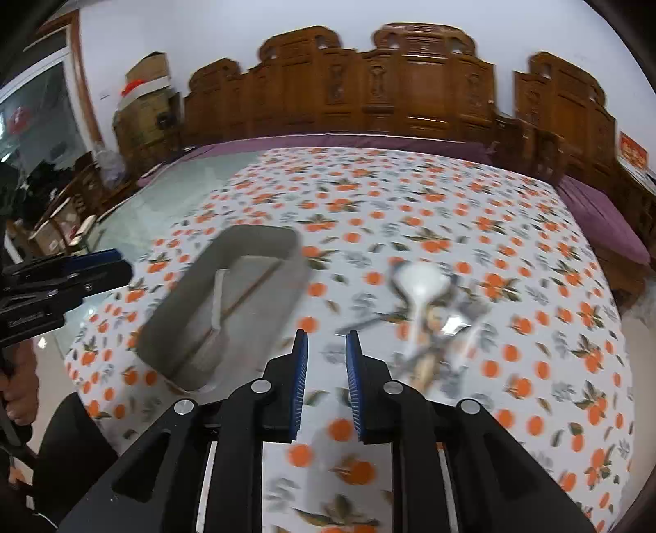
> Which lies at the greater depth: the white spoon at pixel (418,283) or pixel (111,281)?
the white spoon at pixel (418,283)
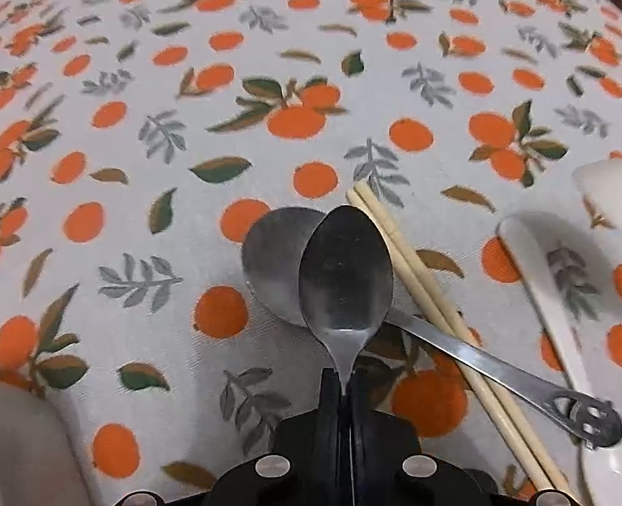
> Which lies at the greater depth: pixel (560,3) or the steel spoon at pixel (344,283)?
pixel (560,3)
